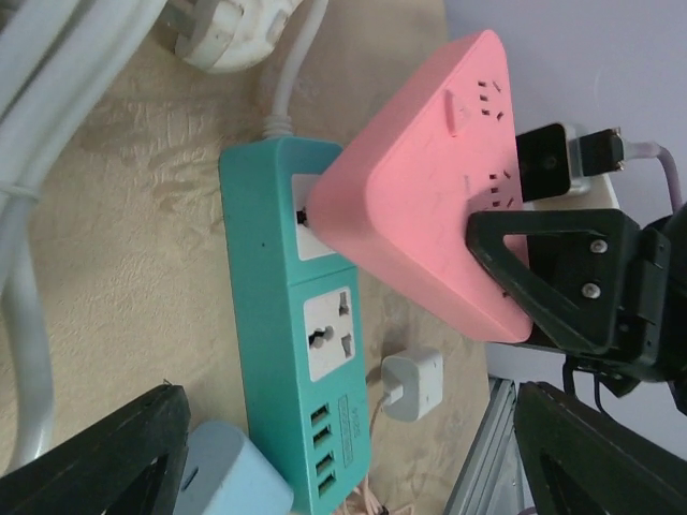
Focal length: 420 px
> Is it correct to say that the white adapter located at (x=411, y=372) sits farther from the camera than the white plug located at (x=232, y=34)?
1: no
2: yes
2: yes
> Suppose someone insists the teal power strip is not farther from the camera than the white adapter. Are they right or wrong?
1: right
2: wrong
1: right
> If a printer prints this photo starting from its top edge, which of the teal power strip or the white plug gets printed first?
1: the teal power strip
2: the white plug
2: the white plug
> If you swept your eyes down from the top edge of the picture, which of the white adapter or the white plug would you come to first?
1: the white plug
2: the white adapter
1: the white plug
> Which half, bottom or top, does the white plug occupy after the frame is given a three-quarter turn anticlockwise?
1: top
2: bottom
1: top
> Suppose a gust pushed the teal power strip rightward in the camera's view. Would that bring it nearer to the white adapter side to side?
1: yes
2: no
1: yes
